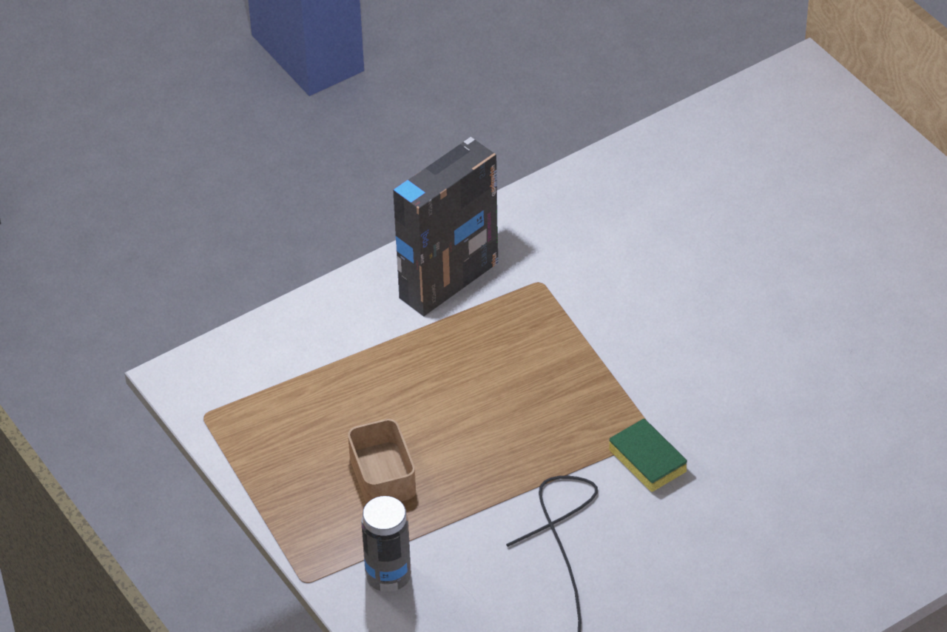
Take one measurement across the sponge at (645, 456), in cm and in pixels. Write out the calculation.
True span ≈ 7.1 cm
Opposite edges: (631, 471), (664, 438)
Span in pixels = sqrt((664 - 631)^2 + (471 - 438)^2) = 47 px
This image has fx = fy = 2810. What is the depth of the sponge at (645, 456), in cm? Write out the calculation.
Distance = focal length * true span / span in pixels = 2810 * 7.1 / 47 = 424.5 cm
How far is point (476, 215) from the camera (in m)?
4.25
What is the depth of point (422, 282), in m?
4.24
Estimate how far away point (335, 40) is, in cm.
590.7
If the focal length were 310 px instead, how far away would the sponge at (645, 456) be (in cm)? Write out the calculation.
Distance = focal length * true span / span in pixels = 310 * 7.1 / 47 = 46.8 cm
